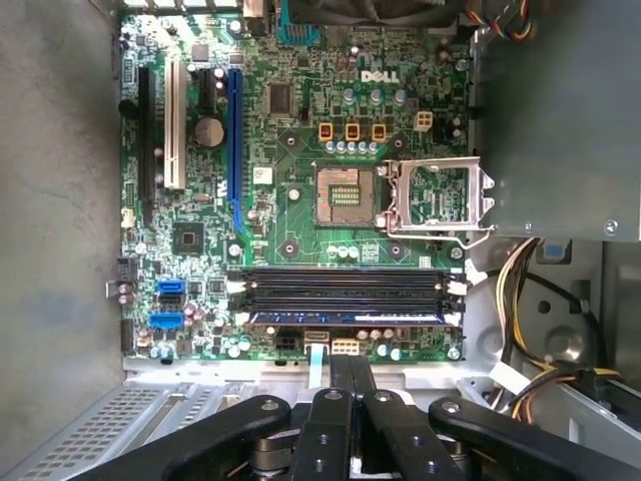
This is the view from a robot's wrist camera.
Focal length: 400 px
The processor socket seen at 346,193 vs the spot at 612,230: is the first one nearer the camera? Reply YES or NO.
NO
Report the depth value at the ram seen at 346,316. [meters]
0.272
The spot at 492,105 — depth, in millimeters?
262
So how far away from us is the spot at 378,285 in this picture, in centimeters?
27.9
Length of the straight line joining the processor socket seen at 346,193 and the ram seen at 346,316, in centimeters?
8.5
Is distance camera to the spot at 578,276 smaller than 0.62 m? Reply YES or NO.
YES
